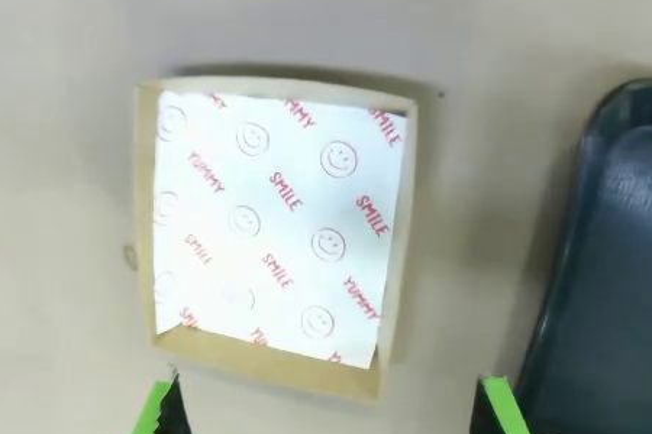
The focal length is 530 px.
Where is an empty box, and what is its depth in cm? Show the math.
Position in the image: (271, 227)
Edge pixels: (136, 222), (406, 246)
Apparent size = √((406 - 136)² + (246 - 222)²) = 271 px
Real size ≈ 13.5 cm
Depth = focal length × real size / apparent size = 530 × 13.5 / 271 = 26.4 cm
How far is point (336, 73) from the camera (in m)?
0.232
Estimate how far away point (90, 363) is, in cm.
34.6
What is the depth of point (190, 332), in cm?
28.9
